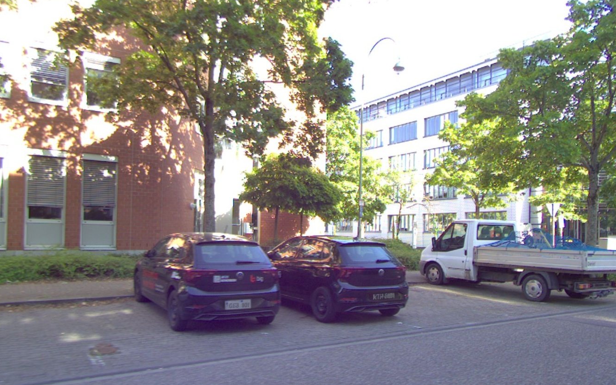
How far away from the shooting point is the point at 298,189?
59.2 ft

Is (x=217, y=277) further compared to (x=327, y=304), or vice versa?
(x=327, y=304)

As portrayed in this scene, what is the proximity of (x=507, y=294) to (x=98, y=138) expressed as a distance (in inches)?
556

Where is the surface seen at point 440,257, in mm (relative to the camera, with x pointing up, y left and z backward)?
(-1848, -3855, -13637)

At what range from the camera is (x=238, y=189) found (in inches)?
772

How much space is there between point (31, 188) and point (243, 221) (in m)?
11.2

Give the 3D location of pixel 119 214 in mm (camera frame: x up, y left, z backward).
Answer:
(-798, 7033, -16565)

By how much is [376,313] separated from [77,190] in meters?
12.2

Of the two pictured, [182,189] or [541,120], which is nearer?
[541,120]

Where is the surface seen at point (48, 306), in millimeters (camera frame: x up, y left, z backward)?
(-2007, 4781, -8005)

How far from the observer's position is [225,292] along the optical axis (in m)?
6.56

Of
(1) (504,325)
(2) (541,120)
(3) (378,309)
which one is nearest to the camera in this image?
(1) (504,325)

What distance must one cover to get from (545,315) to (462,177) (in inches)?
693

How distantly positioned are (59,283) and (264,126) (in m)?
5.94

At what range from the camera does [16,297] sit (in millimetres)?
8029

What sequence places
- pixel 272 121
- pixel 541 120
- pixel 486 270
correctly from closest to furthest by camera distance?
1. pixel 272 121
2. pixel 486 270
3. pixel 541 120

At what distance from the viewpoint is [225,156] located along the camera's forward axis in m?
21.9

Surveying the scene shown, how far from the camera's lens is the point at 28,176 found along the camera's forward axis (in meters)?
15.1

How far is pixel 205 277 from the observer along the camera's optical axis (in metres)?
6.46

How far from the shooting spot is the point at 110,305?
8159mm

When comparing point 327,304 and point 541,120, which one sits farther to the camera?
point 541,120

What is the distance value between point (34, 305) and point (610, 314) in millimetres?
10973

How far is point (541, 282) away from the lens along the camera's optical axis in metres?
11.1
